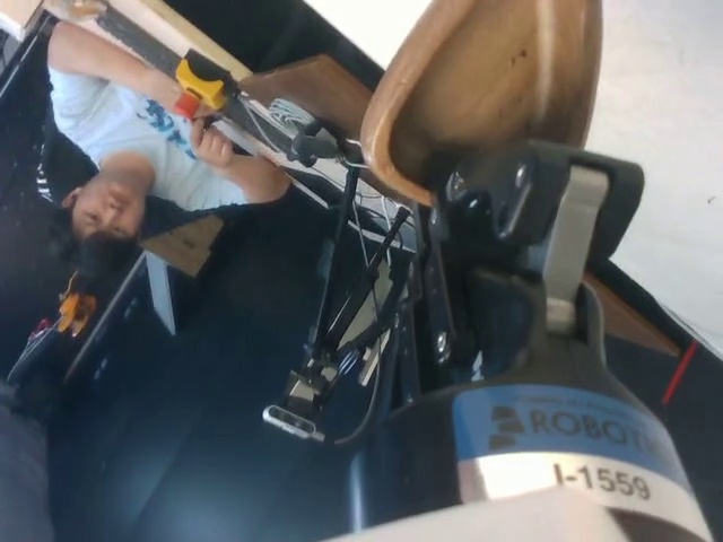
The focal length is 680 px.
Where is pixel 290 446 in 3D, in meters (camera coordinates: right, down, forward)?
(-0.247, 0.546, 2.300)

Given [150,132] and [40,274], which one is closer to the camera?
[150,132]

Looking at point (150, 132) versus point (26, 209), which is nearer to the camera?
point (150, 132)

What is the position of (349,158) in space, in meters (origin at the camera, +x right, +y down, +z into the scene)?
(-0.023, -0.193, 1.062)

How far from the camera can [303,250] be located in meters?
2.92

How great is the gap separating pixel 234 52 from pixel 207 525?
178.7cm

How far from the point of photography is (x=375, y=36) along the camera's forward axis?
0.58 metres

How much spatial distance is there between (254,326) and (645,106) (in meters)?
2.59

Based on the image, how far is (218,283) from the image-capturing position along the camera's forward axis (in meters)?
3.47

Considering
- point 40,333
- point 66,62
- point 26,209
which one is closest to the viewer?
point 66,62

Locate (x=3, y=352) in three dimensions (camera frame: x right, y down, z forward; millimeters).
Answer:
(-2495, 481, 4795)

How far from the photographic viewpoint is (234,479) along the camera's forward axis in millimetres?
2447

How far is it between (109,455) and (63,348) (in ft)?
6.08

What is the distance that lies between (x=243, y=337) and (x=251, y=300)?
189 millimetres

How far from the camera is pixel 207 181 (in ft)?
6.10

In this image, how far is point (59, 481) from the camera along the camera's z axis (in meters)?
3.83

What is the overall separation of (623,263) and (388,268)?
3.231 feet

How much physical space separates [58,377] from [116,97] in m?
3.85

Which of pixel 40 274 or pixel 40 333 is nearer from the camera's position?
pixel 40 333

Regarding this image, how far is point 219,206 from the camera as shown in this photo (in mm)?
1904

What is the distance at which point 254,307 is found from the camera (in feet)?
9.90

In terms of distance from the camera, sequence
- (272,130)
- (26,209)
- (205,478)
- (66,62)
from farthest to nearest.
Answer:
(26,209), (205,478), (66,62), (272,130)

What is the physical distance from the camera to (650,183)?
0.55 m
